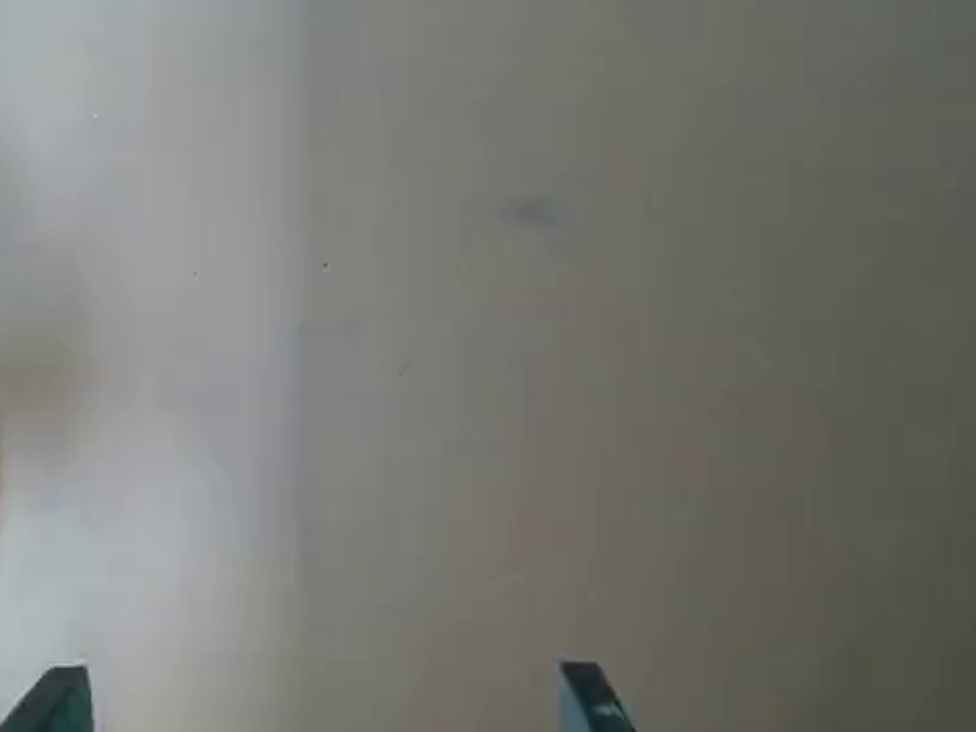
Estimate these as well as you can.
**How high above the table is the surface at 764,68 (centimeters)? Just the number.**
0.0

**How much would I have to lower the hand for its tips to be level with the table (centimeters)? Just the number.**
47.7

